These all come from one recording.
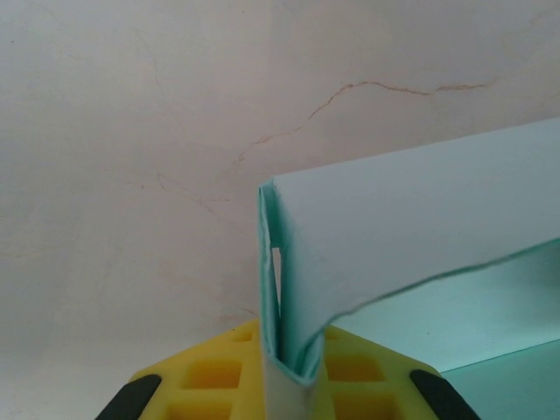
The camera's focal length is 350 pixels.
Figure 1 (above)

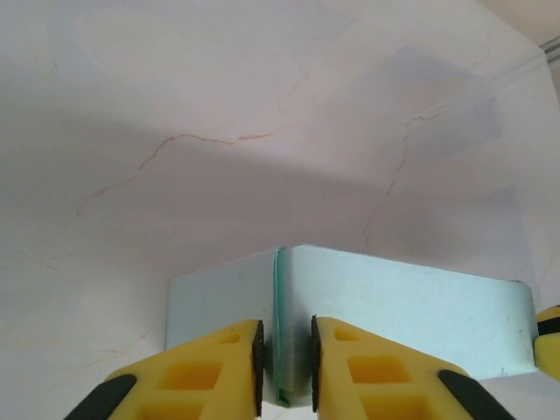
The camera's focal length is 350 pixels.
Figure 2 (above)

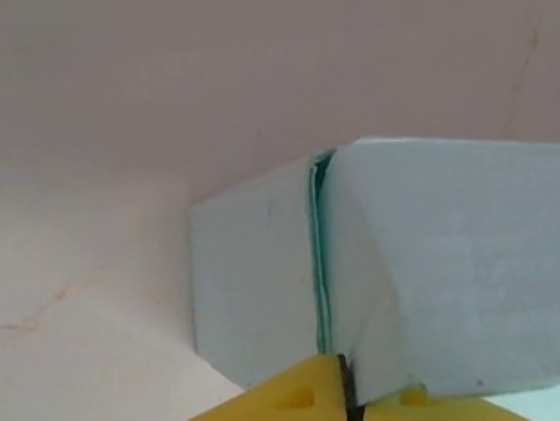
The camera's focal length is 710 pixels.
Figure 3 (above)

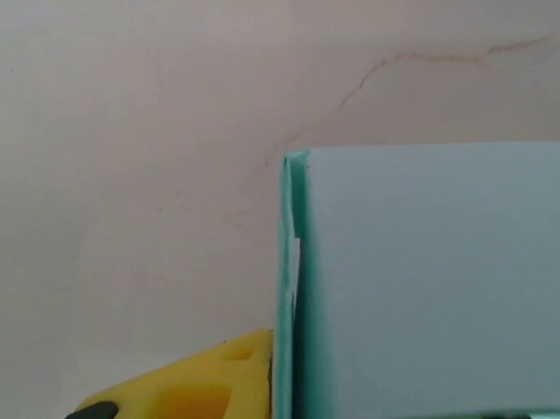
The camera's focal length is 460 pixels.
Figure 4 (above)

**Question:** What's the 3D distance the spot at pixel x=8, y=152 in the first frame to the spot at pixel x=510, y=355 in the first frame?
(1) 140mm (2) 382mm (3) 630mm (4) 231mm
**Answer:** 4

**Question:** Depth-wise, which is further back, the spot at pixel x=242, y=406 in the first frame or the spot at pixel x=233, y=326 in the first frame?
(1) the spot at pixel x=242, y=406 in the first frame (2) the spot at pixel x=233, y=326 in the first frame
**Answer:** 2

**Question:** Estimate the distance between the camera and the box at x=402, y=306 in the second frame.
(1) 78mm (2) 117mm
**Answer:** 2

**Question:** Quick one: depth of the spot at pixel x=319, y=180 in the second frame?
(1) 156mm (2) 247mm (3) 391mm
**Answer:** 2

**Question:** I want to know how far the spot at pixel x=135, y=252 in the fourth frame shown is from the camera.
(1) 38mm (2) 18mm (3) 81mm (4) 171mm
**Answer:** 4

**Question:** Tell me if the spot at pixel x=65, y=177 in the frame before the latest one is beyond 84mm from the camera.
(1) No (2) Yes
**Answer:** 2

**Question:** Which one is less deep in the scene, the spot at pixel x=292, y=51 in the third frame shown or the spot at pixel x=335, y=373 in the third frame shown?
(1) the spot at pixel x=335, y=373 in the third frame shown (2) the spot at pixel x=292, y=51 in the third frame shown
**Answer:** 1

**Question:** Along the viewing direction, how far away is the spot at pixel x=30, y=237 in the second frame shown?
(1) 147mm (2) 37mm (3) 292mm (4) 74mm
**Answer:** 1

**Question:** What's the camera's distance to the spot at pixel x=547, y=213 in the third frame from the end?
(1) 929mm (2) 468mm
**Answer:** 2

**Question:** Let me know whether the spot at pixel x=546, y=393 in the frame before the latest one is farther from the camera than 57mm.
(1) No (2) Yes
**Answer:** 2

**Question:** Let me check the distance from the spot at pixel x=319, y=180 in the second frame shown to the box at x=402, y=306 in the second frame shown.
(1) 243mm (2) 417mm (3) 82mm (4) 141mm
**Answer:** 4

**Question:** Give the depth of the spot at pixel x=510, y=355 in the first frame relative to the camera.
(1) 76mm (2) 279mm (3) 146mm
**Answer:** 3

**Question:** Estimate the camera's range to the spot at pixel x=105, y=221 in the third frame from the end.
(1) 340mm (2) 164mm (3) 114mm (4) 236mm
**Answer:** 2

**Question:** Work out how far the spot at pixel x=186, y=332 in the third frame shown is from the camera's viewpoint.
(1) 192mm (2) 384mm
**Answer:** 1

